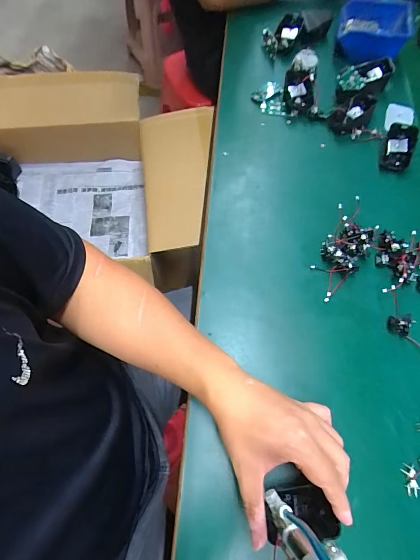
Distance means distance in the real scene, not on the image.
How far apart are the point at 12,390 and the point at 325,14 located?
2.470 feet

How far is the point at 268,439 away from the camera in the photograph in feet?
0.962

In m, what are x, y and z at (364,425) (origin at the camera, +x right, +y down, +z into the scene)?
(0.175, 0.164, 0.362)

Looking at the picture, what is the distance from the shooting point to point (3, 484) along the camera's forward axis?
8.18 inches

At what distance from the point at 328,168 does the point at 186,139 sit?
0.348 metres

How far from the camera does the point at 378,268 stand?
0.435 m

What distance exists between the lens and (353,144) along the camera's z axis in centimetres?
51.8

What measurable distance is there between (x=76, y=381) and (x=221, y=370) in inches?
5.91

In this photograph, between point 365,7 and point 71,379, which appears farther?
point 365,7

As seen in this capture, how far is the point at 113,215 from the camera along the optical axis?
0.771 metres

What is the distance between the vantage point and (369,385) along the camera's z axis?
1.229 feet

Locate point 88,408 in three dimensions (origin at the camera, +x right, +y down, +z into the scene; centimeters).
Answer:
(-12.9, 13.6, 34.4)

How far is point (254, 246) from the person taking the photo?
45.4 cm

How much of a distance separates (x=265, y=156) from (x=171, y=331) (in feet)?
1.062

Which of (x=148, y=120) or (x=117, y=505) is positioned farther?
(x=148, y=120)

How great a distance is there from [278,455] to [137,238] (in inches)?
22.13

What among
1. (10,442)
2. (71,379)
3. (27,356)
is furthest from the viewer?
(71,379)

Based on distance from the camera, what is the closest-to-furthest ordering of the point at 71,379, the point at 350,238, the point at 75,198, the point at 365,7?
the point at 71,379, the point at 350,238, the point at 365,7, the point at 75,198

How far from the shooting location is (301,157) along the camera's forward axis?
0.500m

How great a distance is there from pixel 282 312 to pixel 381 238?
17.1cm

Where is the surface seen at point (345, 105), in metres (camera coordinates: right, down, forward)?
(0.224, -0.287, 0.523)

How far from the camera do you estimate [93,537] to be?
30.6 centimetres

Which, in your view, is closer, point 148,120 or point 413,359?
point 413,359
